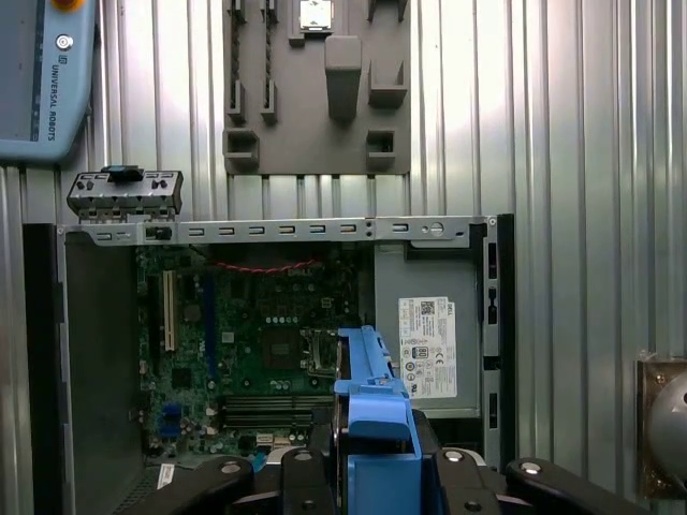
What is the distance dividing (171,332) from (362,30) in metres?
0.39

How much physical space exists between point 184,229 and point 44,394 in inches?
6.38

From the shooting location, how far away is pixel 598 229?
18.93 inches

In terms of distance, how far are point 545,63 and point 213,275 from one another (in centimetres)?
44.4

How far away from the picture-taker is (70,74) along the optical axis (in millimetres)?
443

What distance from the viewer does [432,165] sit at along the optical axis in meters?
0.48

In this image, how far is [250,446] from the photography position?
46.5 cm

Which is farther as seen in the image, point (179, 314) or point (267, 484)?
point (179, 314)

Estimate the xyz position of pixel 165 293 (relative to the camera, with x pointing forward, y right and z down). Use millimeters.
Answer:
(453, -190, 32)

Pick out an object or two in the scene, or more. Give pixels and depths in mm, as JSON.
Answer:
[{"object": "grey power-supply box", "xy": [429, 343], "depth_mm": 324}, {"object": "grey fixture plate", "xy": [317, 97], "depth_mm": 471}, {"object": "blue carrier", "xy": [370, 402], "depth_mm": 127}]

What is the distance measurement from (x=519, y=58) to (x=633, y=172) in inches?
7.28

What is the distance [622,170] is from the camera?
1.573 ft

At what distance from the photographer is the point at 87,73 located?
17.65 inches

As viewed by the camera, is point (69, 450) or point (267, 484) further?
point (69, 450)

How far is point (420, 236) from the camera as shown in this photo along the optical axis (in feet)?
1.01

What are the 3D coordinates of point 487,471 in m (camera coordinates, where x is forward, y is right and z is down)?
(0.108, 0.037, 0.054)

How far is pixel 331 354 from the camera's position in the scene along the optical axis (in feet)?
1.51

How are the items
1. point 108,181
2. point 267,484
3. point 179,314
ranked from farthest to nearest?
point 179,314 → point 108,181 → point 267,484
